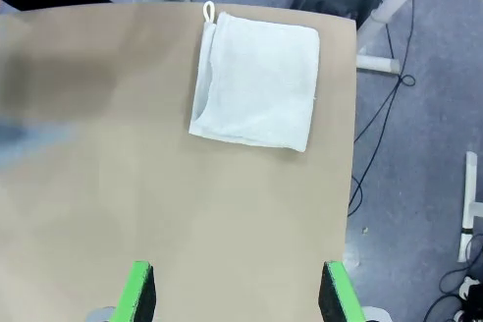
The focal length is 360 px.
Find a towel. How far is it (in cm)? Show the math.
Location: (258, 67)
Edges: (198, 69), (315, 84)
Span in pixels = √((315 − 198)² + (84 − 69)²) = 118 px
Real span ≈ 17.2 cm
Distance = focal length × real span ÷ span in pixels = 360 × 17.2 ÷ 118 = 52.5 cm
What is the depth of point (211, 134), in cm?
50.1
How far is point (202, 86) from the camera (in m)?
0.512
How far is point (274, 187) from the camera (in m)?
0.512
